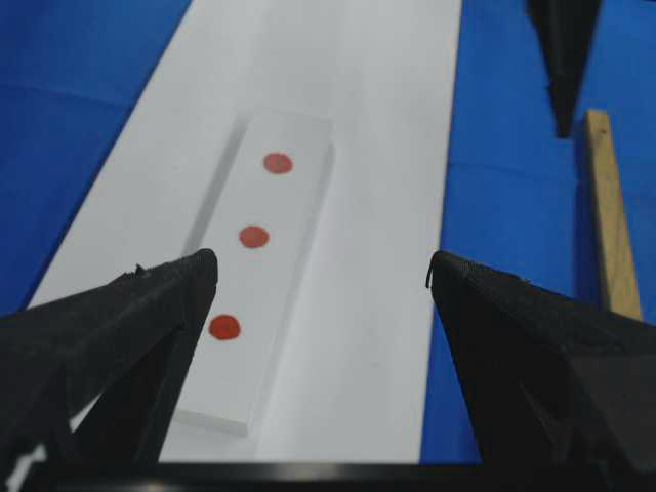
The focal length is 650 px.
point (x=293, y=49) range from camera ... 52.4 cm
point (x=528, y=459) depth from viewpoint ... 12.1 cm
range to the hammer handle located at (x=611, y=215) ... 43.7 cm
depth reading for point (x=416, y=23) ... 55.9 cm
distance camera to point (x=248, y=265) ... 37.3 cm
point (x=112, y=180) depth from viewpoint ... 42.6 cm
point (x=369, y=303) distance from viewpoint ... 38.6 cm
